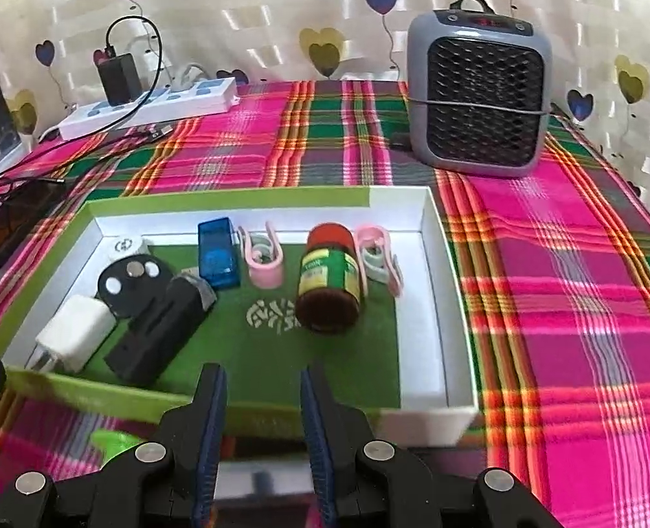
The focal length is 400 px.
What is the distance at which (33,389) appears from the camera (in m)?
0.158

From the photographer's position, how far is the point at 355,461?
2.95 inches

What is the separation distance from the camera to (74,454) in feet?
0.491

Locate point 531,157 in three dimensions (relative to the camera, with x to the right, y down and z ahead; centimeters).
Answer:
(17.1, -8.5, 28.5)

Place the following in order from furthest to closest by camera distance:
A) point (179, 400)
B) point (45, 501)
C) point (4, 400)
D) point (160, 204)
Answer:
1. point (160, 204)
2. point (4, 400)
3. point (179, 400)
4. point (45, 501)

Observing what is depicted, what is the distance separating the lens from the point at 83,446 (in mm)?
154

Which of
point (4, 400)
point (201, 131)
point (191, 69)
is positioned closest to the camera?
point (4, 400)

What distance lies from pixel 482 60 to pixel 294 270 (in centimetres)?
20.5

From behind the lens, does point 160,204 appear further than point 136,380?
Yes

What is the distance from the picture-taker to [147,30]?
1.513 ft

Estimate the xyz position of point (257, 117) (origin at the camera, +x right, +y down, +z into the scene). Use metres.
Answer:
(-0.072, -0.168, 0.429)

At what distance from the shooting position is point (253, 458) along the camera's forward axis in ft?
0.487

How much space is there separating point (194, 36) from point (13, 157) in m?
0.335

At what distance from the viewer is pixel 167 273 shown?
0.227m

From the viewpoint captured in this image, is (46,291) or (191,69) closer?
(46,291)

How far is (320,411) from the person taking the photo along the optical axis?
0.091 meters

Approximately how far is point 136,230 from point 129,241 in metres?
0.035

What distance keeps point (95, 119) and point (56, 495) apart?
519 millimetres

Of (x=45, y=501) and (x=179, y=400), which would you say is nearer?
(x=45, y=501)

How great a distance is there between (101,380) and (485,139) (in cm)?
31.1

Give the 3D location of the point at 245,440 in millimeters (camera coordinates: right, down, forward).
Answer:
(-33, 78, 161)

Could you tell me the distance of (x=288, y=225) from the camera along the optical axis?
0.258m

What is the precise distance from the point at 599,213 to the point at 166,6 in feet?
1.846
